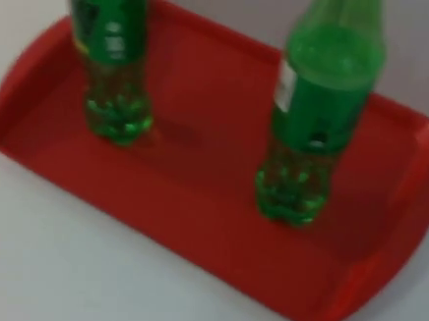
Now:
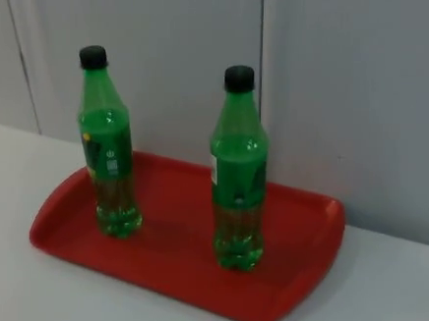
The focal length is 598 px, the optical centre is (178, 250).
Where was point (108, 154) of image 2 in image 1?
[110, 27]
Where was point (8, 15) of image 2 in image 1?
out of view
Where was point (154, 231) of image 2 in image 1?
[167, 139]
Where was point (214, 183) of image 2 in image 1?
[283, 108]
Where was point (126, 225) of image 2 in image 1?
[128, 127]
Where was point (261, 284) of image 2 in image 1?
[316, 252]
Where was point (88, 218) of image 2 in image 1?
[70, 103]
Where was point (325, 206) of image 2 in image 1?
[415, 130]
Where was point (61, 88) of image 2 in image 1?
out of view
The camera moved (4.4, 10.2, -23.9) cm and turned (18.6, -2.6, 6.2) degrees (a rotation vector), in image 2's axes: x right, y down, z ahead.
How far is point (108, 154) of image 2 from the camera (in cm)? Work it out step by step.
In image 1: (110, 27)
Lens distortion: small
Corrected for the turn = (110, 27) rotated by (-18.6, 2.6, -6.2) degrees = (129, 237)
Disparity in y = 237 - 154 = 83 px
Pixels from centre = 237 - 250 = -13 px
Depth = (focal length × move down - pixels from centre × move ahead) / disparity = (598 × 10.2 - (-13) × (-23.9)) / 83 = (6099.6 - 310.7) / 83 = 5788.9 / 83 = 69.7 cm
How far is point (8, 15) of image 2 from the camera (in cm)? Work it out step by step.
In image 1: out of view, so can't triangulate
Depth ≈ 87.7 cm
